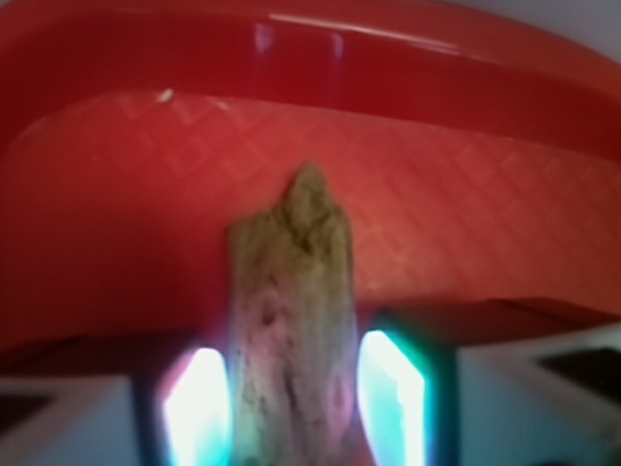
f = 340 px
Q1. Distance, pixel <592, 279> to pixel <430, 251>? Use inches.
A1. Approximately 1.8 inches

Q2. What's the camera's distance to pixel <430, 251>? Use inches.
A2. Approximately 2.9 inches

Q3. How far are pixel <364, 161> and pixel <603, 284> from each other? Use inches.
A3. Approximately 2.7 inches

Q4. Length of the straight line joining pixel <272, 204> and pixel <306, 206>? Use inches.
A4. Approximately 0.3 inches

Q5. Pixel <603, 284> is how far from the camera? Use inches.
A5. Approximately 3.2 inches

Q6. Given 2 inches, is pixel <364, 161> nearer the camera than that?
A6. No

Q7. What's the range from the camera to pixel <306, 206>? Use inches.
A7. Approximately 2.6 inches

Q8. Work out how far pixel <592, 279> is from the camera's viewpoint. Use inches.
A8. Approximately 3.2 inches

